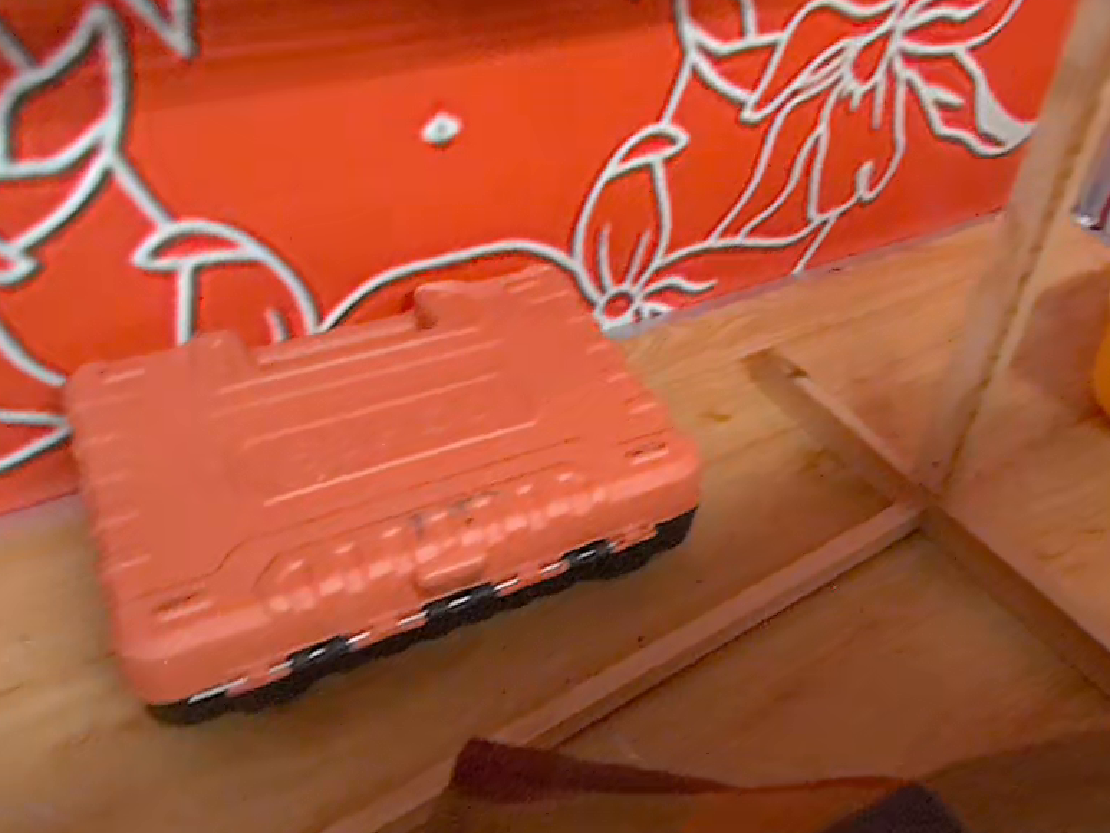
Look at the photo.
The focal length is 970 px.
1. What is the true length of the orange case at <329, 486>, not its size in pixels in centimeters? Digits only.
25.9
